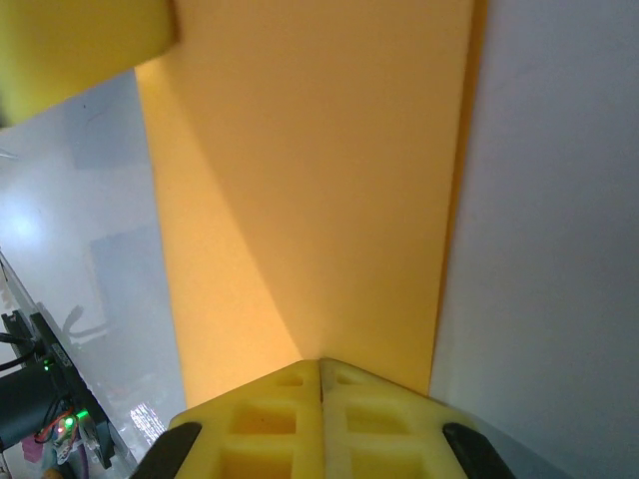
Relative to the camera, the point at <368, 97> sits at a depth of 63 mm.
Relative to the camera, the point at <310, 22> sits at a depth of 67 mm.
Relative to the camera, the point at <586, 396> sits at a depth of 53 mm.
Relative to the camera, the point at <61, 389> sits at a depth of 373 mm.
Relative to the camera, the point at <405, 382> sits at a depth of 76 mm.
Relative to the camera, the point at <621, 340> sits at a depth of 48 mm.
The image puts the point at <70, 146> at a depth of 185 mm.
